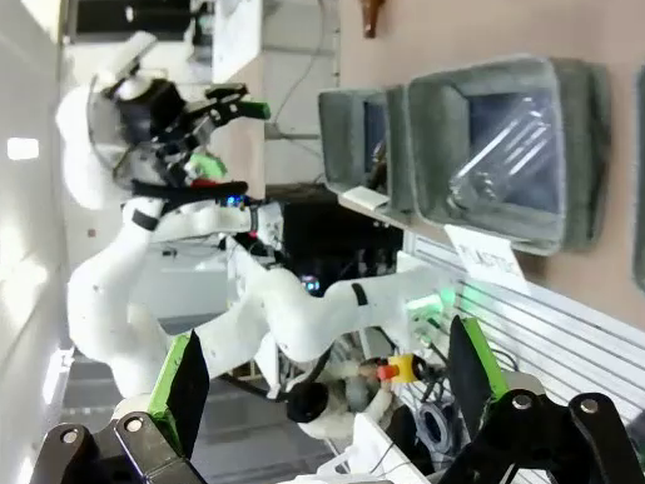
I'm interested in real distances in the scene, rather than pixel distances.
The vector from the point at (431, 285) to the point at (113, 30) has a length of 598.9 centimetres.
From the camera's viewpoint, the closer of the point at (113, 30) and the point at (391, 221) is the point at (391, 221).
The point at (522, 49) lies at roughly 55.5 centimetres from the camera.
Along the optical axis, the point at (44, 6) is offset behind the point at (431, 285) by 341.0 centimetres.
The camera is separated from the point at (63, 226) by 518.5 centimetres.
